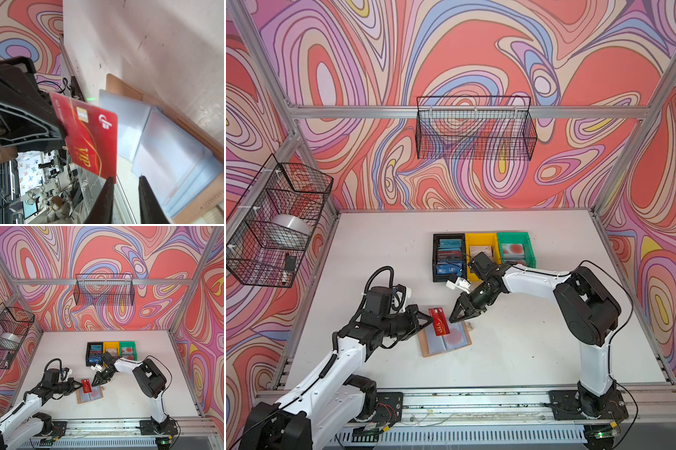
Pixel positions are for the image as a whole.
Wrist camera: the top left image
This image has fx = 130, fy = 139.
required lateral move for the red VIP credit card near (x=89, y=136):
left
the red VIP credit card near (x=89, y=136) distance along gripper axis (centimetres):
1.8
